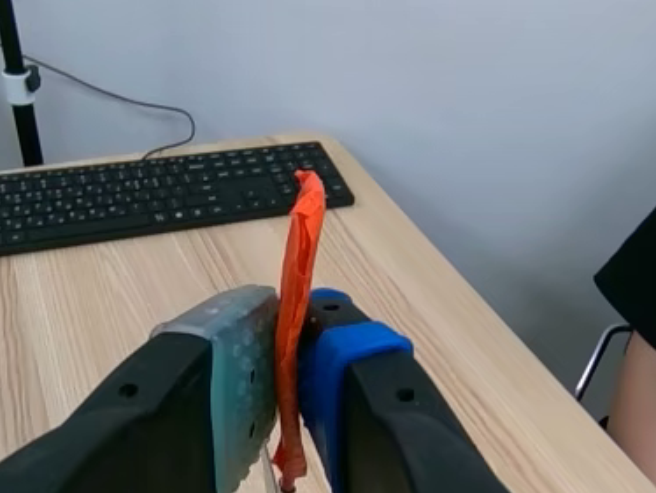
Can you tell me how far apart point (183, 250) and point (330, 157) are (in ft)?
0.804

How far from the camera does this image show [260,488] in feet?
1.545

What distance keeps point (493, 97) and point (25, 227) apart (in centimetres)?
52.3

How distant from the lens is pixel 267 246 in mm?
692

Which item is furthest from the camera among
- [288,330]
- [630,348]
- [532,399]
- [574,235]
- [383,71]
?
[574,235]

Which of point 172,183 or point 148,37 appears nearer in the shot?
point 172,183

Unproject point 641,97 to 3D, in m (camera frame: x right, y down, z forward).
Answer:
(0.349, -0.166, 0.764)

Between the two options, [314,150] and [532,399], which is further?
[314,150]

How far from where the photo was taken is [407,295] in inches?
25.71

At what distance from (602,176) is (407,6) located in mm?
309

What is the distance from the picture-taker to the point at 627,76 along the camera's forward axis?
0.755m

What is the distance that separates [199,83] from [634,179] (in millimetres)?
552

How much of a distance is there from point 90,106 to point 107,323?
0.474 meters

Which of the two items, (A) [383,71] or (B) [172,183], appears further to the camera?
(A) [383,71]

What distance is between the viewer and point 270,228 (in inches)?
28.21

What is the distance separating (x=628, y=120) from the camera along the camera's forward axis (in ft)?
2.564

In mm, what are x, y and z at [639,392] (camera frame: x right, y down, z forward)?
(304, 142, 648)

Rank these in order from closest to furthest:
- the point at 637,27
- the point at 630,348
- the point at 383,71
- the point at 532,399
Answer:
the point at 532,399 → the point at 630,348 → the point at 637,27 → the point at 383,71

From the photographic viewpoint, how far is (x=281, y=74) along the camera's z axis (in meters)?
0.859

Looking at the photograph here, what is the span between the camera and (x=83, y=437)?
7.6 cm

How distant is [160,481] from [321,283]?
1.866 feet

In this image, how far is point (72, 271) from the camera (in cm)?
63.3

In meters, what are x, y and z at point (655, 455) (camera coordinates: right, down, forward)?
(0.306, 0.195, 0.615)
